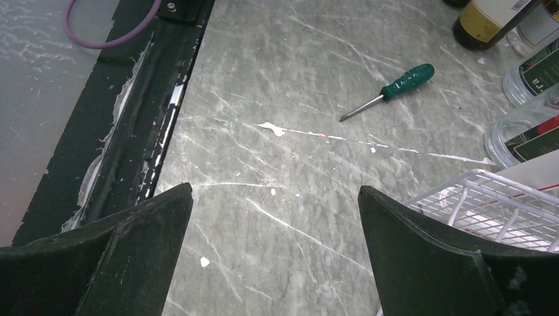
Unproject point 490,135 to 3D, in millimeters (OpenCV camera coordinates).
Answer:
(281, -28, 387)

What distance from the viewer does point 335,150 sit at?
14.49 inches

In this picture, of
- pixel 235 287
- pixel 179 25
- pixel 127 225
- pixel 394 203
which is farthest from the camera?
pixel 179 25

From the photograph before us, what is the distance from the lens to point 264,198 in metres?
0.335

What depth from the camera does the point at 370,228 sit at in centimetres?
12.7

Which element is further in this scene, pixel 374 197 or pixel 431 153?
pixel 431 153

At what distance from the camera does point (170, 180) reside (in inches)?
13.01

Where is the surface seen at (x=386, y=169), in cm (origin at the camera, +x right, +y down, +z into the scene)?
(13.0, 1.6, 36.6)

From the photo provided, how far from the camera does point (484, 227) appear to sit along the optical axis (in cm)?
30.1

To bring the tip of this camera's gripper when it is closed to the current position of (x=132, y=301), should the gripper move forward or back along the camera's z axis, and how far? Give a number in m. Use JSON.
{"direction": "back", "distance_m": 0.056}

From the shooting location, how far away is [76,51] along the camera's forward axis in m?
0.377

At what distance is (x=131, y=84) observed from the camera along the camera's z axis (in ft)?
1.201

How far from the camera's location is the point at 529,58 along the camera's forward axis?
0.396 metres

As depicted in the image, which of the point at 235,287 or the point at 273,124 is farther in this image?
the point at 273,124

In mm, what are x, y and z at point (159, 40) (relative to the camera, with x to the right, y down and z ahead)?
(-176, -163, 399)

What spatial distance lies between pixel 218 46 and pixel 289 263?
309mm

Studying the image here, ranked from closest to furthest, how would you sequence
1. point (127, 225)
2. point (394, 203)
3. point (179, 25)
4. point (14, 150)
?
point (127, 225) < point (394, 203) < point (14, 150) < point (179, 25)

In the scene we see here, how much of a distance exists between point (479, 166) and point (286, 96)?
0.277 metres

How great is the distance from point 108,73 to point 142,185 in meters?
0.162

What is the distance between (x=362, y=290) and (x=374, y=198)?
9.08 inches

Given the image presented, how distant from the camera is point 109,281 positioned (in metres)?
0.082

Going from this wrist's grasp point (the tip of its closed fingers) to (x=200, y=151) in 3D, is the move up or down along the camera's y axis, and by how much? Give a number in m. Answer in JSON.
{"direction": "up", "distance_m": 0.025}

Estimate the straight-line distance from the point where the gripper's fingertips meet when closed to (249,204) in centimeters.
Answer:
18.8

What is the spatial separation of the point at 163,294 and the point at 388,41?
460mm

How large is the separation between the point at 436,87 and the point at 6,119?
56.3 centimetres

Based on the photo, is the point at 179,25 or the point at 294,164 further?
the point at 179,25

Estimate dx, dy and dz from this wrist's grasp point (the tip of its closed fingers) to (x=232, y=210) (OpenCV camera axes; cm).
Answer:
(-5.4, 4.3, 17.6)
